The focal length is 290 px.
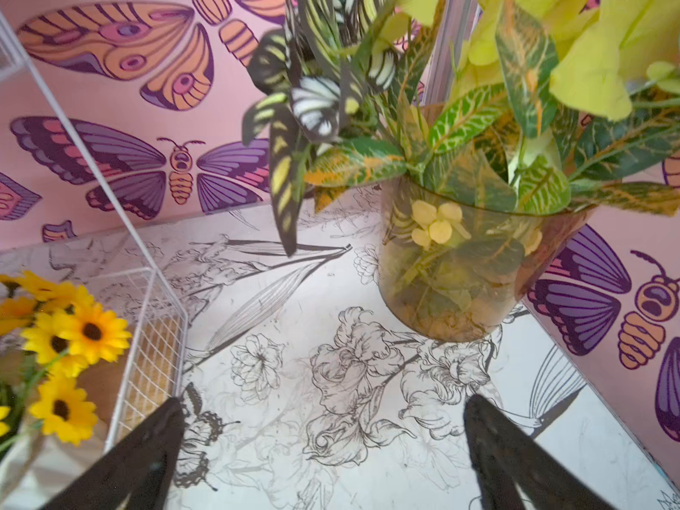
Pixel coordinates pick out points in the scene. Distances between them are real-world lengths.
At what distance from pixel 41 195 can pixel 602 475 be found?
69.2 centimetres

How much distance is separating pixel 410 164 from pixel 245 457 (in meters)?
0.247

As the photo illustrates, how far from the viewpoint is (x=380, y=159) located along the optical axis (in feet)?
0.535

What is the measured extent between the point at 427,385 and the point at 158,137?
0.441 metres

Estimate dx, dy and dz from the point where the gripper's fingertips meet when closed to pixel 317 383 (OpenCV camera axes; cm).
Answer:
(-1.7, 6.5, 17.8)

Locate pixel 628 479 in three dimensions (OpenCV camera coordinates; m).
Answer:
(0.214, 0.156, 0.230)

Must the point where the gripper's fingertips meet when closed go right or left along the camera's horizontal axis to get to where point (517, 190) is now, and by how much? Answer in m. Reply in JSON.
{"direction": "right", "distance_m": 0.102}

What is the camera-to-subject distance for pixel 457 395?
0.268 metres

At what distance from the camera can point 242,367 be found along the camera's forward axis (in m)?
0.283

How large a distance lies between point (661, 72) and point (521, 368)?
227mm

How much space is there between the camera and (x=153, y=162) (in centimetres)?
39.9

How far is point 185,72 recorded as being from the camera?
1.127 ft

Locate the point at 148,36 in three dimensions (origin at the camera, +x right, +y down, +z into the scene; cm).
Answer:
(-22.1, -23.4, 31.2)

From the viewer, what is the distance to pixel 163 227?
42.1cm

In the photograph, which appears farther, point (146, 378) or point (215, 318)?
point (215, 318)

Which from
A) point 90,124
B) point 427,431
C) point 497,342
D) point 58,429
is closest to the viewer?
point 58,429

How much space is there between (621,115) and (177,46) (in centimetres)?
41.1

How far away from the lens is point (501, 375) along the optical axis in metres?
0.280

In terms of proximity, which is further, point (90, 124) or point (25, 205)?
point (25, 205)

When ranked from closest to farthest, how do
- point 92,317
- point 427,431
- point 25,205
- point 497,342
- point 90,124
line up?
point 92,317 < point 427,431 < point 497,342 < point 90,124 < point 25,205

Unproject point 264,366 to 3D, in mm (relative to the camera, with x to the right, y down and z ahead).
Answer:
(-77, 104, 283)

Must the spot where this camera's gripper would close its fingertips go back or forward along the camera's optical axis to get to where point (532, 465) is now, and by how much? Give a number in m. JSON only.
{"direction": "back", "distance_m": 0.026}

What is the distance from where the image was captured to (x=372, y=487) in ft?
0.734

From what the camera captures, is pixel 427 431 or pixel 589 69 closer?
pixel 589 69

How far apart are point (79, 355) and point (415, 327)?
0.269 metres

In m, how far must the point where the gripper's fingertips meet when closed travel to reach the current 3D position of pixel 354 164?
0.113

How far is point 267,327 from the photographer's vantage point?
31.1cm
